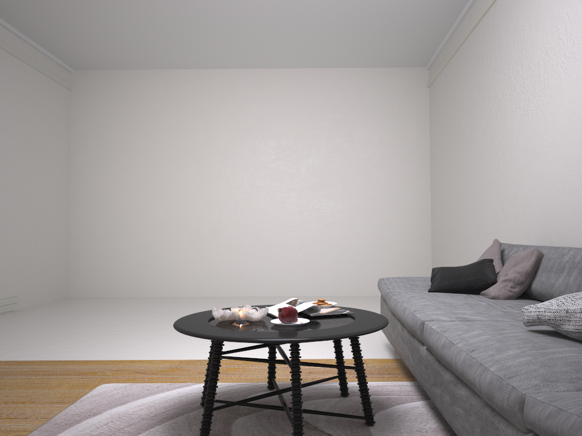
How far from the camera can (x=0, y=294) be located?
18.0 ft

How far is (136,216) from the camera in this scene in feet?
23.2

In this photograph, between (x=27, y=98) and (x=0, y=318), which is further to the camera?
(x=27, y=98)

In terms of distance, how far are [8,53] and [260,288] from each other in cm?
414

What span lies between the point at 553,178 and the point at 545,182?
4.7 inches

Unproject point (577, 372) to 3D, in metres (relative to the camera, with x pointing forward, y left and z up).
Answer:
(1.29, -0.68, -0.39)

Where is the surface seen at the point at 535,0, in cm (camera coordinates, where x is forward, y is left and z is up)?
(370, -165, 160)

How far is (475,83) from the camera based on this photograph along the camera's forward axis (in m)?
5.09

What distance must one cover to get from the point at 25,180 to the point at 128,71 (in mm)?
2159

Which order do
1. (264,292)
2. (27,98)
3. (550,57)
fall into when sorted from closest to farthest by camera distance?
(550,57)
(27,98)
(264,292)

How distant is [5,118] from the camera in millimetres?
5609

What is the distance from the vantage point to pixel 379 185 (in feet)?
23.2

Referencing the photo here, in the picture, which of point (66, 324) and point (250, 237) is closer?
point (66, 324)

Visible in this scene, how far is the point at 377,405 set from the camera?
2370 mm

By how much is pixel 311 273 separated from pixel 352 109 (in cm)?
237

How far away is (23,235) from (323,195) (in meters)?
3.77

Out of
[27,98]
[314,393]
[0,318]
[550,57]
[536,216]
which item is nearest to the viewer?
[314,393]

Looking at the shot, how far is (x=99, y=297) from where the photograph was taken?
22.9ft

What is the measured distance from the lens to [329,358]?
3.39m

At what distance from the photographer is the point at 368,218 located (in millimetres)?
7044

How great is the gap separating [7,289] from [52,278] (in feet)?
3.21

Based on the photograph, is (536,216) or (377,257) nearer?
(536,216)

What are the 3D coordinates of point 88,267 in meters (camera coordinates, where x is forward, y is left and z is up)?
(7.04, 3.11, -0.69)
